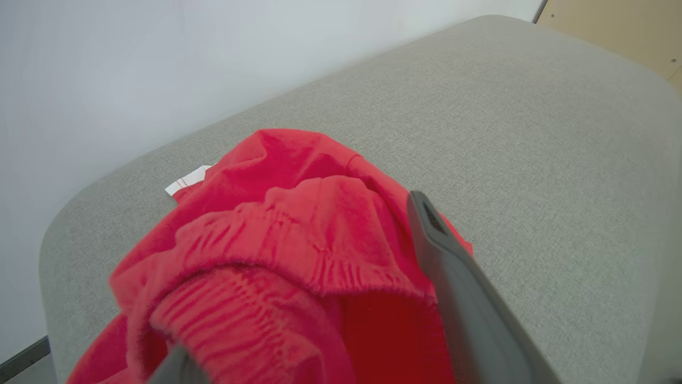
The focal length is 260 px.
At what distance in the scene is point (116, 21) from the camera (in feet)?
0.866

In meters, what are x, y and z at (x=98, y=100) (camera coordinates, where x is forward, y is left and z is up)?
(0.298, 0.287, 0.103)

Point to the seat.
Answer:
(533,133)

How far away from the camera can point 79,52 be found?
0.259 m

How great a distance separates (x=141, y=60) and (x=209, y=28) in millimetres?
92

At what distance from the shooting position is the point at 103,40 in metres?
0.267

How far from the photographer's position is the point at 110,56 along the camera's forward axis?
281 mm

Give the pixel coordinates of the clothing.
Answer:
(298,240)

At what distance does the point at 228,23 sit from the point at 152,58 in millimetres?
106

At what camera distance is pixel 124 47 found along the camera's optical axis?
0.932 ft

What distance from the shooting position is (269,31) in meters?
0.385

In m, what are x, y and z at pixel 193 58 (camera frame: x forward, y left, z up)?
(0.342, 0.196, 0.170)

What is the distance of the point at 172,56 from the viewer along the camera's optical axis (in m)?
0.325

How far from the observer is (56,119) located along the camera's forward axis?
11.08 inches

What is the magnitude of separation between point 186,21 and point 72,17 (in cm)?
11.1
